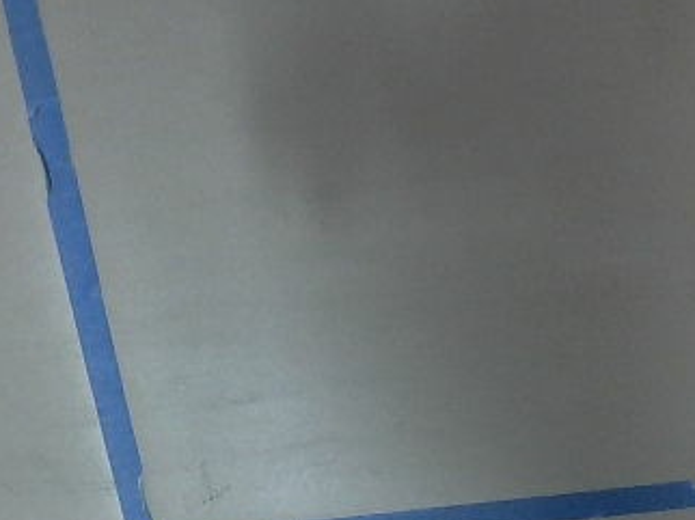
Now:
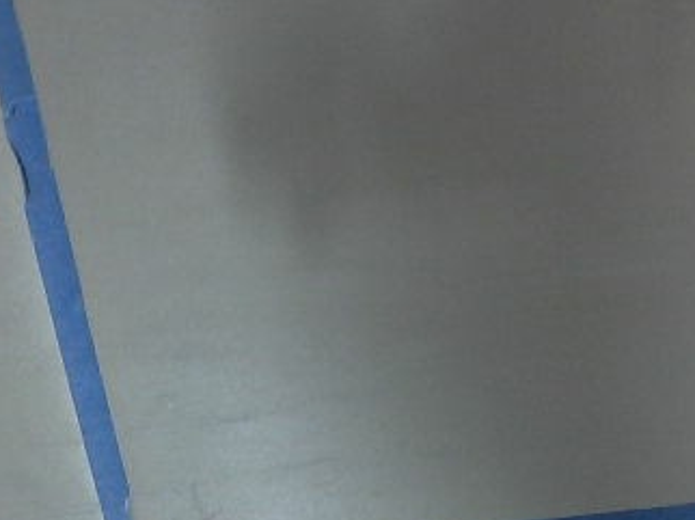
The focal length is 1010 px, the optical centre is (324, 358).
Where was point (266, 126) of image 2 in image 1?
[273, 125]
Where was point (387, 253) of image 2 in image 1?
[386, 244]
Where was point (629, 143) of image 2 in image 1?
[612, 142]
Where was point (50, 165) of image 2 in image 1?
[71, 161]
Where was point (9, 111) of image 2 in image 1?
[34, 110]
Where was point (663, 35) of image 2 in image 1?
[643, 41]
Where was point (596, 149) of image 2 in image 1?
[581, 148]
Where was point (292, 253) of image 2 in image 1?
[297, 244]
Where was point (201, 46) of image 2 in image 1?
[213, 50]
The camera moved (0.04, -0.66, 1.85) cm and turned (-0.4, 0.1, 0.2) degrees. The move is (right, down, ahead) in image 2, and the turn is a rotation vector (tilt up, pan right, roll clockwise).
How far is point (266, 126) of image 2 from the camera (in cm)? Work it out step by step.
Same point in image 1: (273, 125)
Lens distortion: small
Corrected for the turn = (273, 125) rotated by (0.4, -0.1, -0.2) degrees = (270, 118)
Disparity in y = 118 - 126 = -8 px, too small to triangulate
Estimated depth ≈ 26.4 cm
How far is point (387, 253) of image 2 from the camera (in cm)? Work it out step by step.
Same point in image 1: (386, 244)
Lens distortion: small
Corrected for the turn = (386, 244) rotated by (0.4, -0.1, -0.2) degrees = (384, 237)
Disparity in y = 237 - 253 = -16 px
Pixels from centre = 237 - 358 = -121 px
Depth = (focal length · move down - pixels from centre · move ahead) / disparity = (1010 · (-0.66) - (-121) · 1.85) / (-16) = (-666.6 - (-223.85)) / (-16) = -442.75 / (-16) = 27.7 cm
